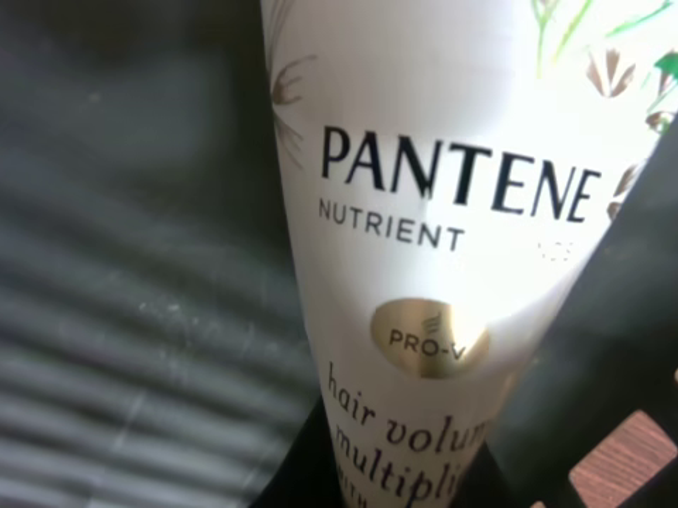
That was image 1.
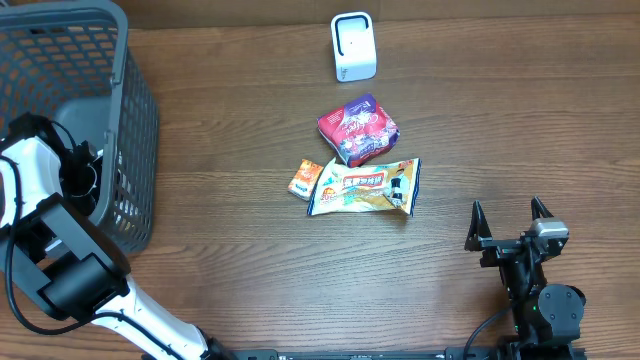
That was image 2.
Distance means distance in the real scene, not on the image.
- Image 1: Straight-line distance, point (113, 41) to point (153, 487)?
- They're about 11.5 centimetres apart.
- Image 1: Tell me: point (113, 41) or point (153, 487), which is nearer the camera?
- That's point (113, 41).
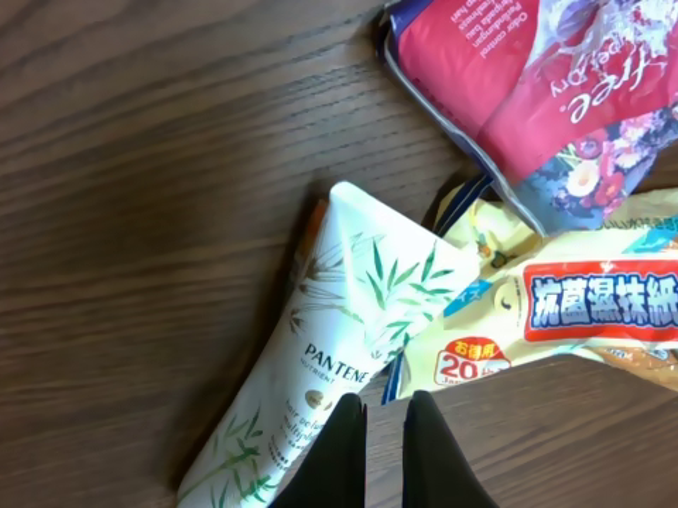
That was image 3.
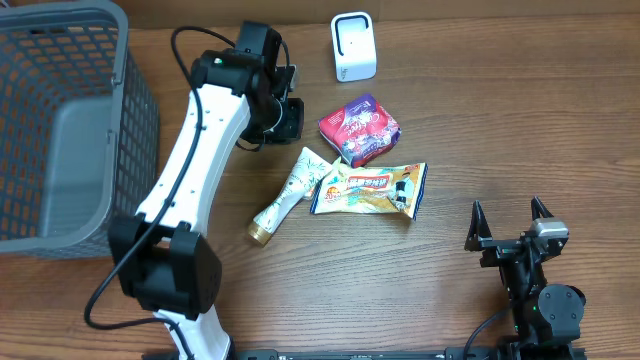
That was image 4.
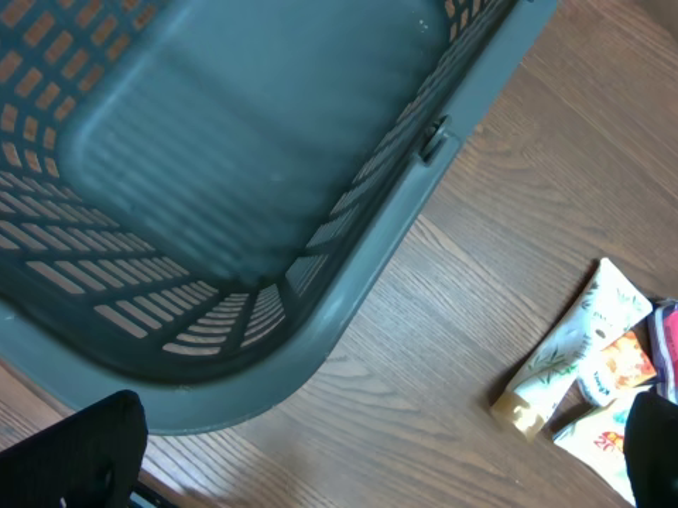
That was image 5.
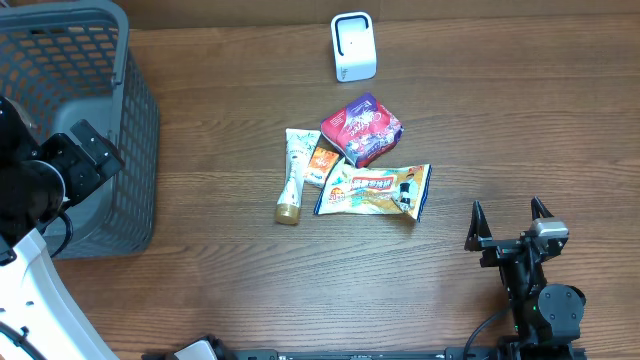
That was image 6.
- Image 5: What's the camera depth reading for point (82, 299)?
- About 21.8 centimetres from the camera.
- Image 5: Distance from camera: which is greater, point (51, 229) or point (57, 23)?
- That's point (57, 23).
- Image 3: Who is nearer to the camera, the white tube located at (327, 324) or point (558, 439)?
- The white tube located at (327, 324) is closer to the camera.
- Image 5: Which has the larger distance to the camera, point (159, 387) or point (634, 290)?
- Looks like point (634, 290).
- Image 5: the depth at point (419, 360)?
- Looks like 46.7 centimetres.
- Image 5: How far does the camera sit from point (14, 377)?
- It's 42.9 centimetres away.
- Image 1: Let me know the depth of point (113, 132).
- I'd say 9.0 centimetres.
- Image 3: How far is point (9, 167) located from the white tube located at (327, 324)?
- My estimate is 15.8 centimetres.
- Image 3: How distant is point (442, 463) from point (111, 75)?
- Straight line: 21.5 centimetres.
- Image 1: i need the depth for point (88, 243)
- 10.0 centimetres.
